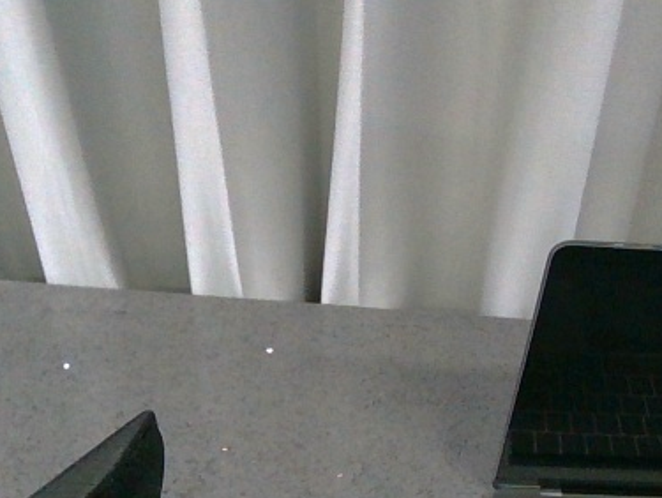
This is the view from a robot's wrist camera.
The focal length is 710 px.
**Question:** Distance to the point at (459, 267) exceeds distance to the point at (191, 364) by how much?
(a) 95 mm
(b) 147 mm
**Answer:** (a) 95 mm

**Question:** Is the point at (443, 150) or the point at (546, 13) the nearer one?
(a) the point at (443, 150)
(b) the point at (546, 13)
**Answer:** (b) the point at (546, 13)

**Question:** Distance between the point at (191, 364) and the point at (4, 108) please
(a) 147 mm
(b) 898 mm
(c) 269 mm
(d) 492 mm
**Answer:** (c) 269 mm

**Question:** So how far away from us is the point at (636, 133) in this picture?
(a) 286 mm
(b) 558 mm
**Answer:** (b) 558 mm

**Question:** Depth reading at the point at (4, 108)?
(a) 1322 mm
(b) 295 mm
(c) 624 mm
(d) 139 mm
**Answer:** (c) 624 mm

